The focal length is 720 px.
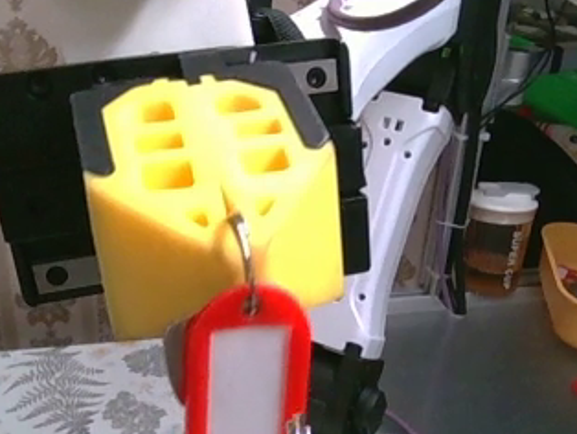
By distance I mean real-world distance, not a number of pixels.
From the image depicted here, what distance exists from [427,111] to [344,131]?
1.080ft

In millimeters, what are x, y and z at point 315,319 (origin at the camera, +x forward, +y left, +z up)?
(521, -19, -75)

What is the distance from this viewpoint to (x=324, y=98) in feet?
0.690

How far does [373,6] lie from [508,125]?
3.205 ft

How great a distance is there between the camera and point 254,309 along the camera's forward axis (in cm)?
12.0

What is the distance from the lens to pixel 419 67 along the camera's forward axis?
52.5 cm

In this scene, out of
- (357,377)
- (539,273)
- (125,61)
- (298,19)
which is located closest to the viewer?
(125,61)

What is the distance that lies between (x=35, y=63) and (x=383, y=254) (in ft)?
1.335

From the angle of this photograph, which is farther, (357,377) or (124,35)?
(357,377)

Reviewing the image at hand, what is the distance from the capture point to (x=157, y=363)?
0.749 m

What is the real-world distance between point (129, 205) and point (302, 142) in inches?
1.53

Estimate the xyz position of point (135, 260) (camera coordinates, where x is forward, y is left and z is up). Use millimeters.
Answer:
(133, 28, -8)

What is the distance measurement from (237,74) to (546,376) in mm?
697

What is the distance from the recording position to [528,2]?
826mm

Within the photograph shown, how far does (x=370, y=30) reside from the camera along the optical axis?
15.66 inches

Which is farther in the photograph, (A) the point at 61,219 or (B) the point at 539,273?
(B) the point at 539,273

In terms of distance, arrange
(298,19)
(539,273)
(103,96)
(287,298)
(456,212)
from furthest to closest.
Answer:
(539,273), (456,212), (298,19), (103,96), (287,298)

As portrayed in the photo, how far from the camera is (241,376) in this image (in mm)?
121

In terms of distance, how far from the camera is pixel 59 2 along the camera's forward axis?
18.2cm

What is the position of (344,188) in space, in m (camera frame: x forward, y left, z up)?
(0.209, -0.016, 0.008)

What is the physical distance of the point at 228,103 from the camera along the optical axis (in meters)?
0.165

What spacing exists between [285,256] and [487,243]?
808 millimetres

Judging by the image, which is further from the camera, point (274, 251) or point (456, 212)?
point (456, 212)
